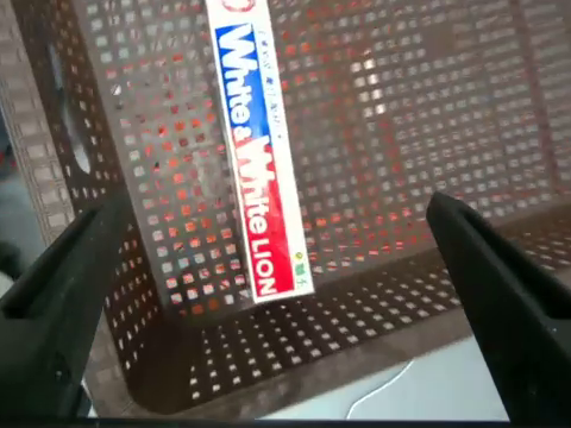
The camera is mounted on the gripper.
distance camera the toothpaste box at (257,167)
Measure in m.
roughly 0.218 meters
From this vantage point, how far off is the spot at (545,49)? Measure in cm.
roughly 33.0 centimeters
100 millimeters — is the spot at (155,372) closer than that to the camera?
no
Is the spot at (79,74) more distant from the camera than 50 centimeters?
no
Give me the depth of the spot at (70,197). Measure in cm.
roughly 16.9 centimeters
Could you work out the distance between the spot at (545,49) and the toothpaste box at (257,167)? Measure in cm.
roughly 27.3 centimeters
